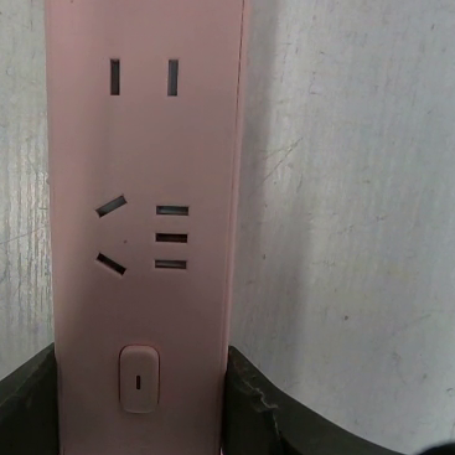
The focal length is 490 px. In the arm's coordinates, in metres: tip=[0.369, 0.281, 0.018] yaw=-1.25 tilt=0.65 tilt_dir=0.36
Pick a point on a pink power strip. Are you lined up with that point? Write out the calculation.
Pink power strip: at (145, 70)
Going straight down, the gripper lands at: (143, 355)
Offset right in the image ≈ 0.003 m
Offset up in the image ≈ 0.076 m
Image right, in the arm's axes = (cos(yaw), sin(yaw)) = (cos(-1.25), sin(-1.25)) = (0.315, -0.949)
Image up, in the arm's axes = (-sin(yaw), cos(yaw)) = (0.949, 0.315)
Move = offset right × image right + offset up × image up = 0.003 × (0.315, -0.949) + 0.076 × (0.949, 0.315) = (0.073, 0.021) m
Goal = tip + move = (0.369, 0.281) + (0.073, 0.021) = (0.442, 0.302) m
Distance to move = √(0.073² + 0.021²) = 0.076 m
Lined up (within 0.02 m)? 0.076 ≥ 0.02, so no
